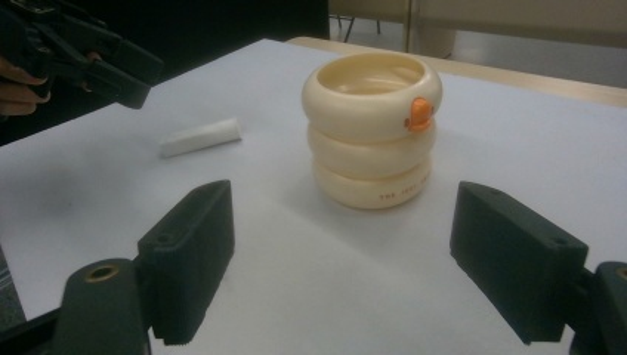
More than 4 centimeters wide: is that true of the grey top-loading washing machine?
No grey top-loading washing machine in view.
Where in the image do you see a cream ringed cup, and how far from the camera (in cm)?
(370, 124), 21 centimeters
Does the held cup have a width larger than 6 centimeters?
No held cup in view.
